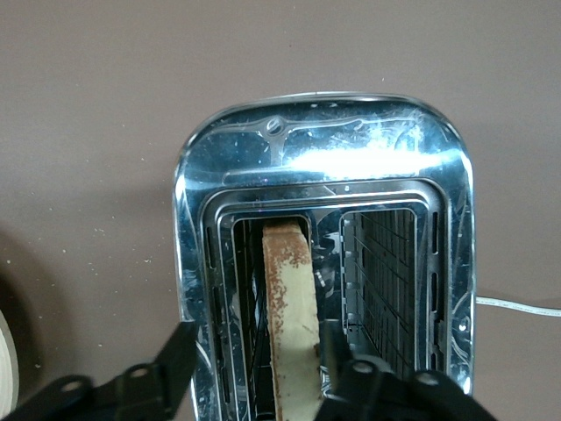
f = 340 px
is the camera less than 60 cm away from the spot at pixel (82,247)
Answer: Yes.
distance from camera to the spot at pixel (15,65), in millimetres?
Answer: 321 mm.
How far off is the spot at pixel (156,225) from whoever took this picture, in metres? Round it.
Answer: 0.34 m.
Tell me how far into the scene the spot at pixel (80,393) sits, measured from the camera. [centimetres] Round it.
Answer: 10 cm.
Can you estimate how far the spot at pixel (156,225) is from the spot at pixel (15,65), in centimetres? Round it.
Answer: 20 cm.
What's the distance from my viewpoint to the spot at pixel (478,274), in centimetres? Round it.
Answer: 35 cm.
